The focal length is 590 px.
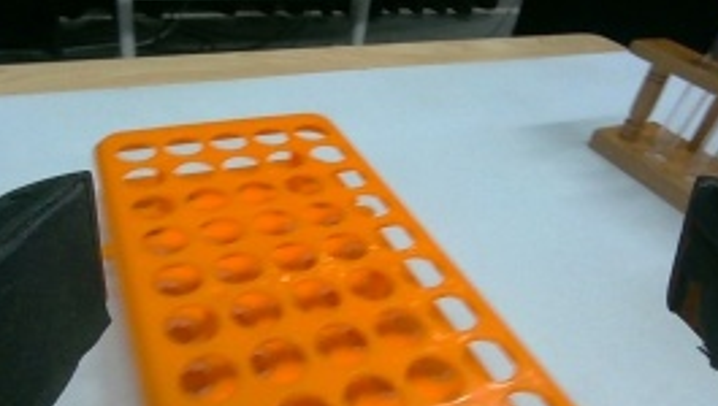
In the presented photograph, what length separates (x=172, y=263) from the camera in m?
0.216

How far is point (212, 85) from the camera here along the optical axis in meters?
0.443

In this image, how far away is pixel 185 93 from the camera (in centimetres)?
42.5

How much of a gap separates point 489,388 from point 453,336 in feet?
0.073

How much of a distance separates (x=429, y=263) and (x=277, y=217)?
2.69 inches

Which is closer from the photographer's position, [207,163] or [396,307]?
[396,307]

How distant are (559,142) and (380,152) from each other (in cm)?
14.8

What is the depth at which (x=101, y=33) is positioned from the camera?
6.464 ft

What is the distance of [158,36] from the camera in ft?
6.570

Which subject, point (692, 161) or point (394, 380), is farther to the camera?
point (692, 161)

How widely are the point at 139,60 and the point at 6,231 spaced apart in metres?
0.478

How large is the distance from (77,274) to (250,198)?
18.1 cm

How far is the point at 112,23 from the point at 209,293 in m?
2.138

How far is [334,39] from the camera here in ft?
7.371

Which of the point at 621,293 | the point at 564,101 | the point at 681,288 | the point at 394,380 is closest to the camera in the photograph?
the point at 681,288

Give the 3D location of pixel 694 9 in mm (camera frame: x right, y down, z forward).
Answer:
(668, -387, 1180)

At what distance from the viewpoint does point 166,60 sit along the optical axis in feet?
1.677

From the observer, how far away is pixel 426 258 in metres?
0.242

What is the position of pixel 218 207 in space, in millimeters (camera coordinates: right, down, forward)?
(-61, 2, 251)

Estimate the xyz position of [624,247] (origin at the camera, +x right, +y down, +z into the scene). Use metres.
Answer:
(0.155, 0.026, 0.354)

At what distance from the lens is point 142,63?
49.6cm

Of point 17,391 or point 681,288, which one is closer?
point 17,391

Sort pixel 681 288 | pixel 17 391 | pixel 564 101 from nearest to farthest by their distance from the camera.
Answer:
pixel 17 391
pixel 681 288
pixel 564 101
